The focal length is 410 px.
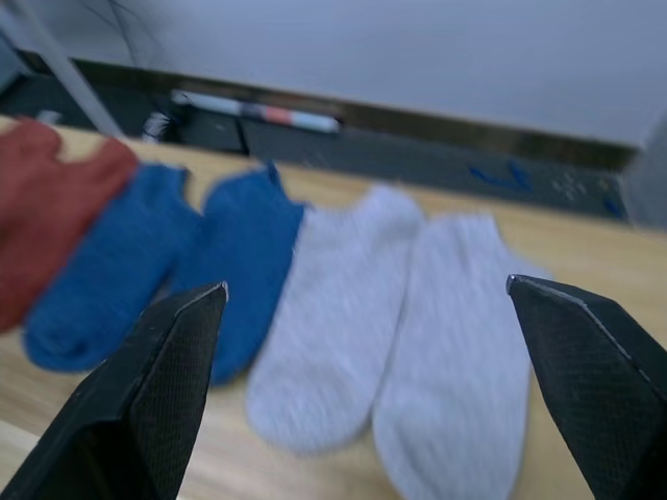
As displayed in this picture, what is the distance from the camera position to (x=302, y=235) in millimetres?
309

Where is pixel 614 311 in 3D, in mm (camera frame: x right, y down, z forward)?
(51, 12, 74)

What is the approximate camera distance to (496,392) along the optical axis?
226 mm

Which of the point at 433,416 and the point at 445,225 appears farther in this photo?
the point at 445,225

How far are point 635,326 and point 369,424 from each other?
0.183 metres

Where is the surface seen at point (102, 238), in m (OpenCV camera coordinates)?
(-0.186, -0.006, 0.322)

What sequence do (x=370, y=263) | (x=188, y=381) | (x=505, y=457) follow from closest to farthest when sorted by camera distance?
(x=188, y=381)
(x=505, y=457)
(x=370, y=263)

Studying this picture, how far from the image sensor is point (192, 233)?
1.046 ft

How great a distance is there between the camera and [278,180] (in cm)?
34.4

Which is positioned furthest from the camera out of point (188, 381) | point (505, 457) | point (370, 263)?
point (370, 263)

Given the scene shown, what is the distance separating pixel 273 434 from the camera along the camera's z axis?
22.9cm

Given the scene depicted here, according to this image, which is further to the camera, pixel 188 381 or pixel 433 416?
pixel 433 416

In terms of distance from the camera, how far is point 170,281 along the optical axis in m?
0.302

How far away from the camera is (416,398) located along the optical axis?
0.753 feet

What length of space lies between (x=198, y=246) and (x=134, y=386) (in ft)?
0.859

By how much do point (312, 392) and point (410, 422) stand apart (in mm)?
58

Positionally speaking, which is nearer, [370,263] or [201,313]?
[201,313]

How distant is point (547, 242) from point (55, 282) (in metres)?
0.360

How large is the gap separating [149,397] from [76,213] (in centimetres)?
33.6

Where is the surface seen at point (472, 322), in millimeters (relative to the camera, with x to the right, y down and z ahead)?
(86, 48, 254)

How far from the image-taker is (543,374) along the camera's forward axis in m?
0.089

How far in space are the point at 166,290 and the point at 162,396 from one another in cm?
25.0

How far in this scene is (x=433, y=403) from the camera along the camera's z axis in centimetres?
22.6
